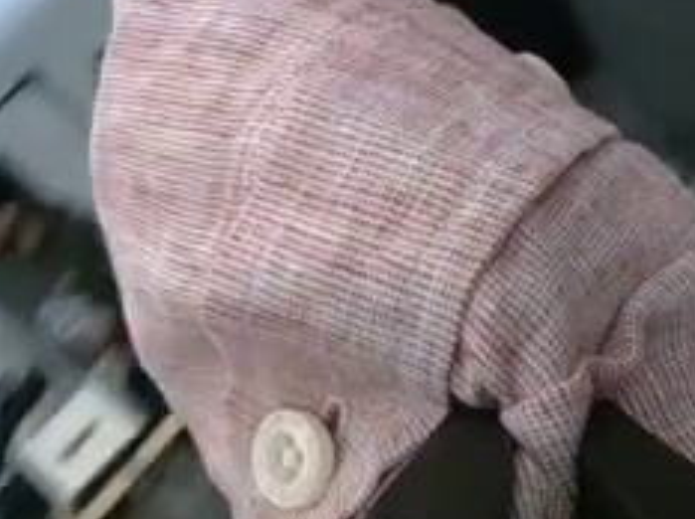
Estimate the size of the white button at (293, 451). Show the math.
Real size ≈ 1.1 cm
Endpoints: (293, 410), (293, 508)
Apparent size = 508 - 410 = 98 px
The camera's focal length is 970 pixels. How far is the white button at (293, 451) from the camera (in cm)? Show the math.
Distance = focal length * real size / apparent size = 970 * 1.1 / 98 = 10.9 cm
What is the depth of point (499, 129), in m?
0.101
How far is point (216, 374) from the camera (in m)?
0.114
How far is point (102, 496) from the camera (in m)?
2.515
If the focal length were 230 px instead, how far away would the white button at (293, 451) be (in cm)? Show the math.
Distance = focal length * real size / apparent size = 230 * 1.1 / 98 = 2.6 cm
